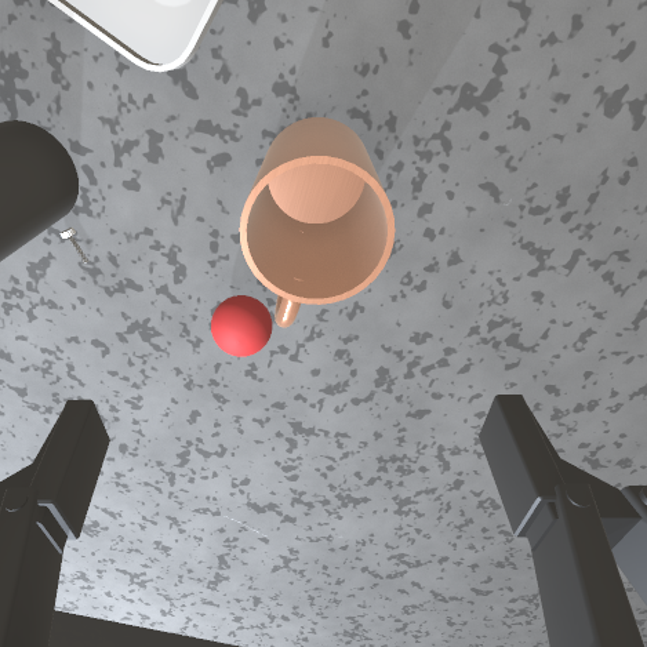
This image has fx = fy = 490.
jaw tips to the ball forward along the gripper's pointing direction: 6.2 inches
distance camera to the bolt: 13.0 inches
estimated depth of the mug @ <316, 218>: 12.3 inches
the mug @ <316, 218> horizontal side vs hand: right
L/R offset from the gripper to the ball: 1.1 inches to the left
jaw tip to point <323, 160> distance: 4.4 inches
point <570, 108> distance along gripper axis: 8.3 inches
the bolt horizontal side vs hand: left
